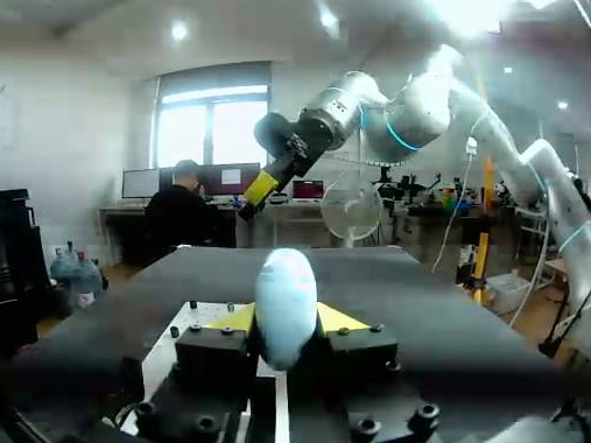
The spot at (424, 170) — depth?
A) 1.51 m B) 0.87 m C) 2.61 m D) 4.53 m
-> C) 2.61 m
Can you measure the spot at (399, 202) to the spot at (424, 170)?
A) 1.21 m B) 0.74 m
-> A) 1.21 m
Between the spot at (156, 125) and the spot at (187, 185), which is at greater depth?
A) the spot at (187, 185) B) the spot at (156, 125)
-> B) the spot at (156, 125)
What is the depth value of the spot at (335, 57)?
A) 1.49 m B) 6.72 m C) 2.47 m D) 4.07 m
-> C) 2.47 m
Checking: how far is the spot at (289, 290) from my camera right now?
A) 0.03 m B) 0.05 m C) 0.09 m D) 0.01 m
-> C) 0.09 m
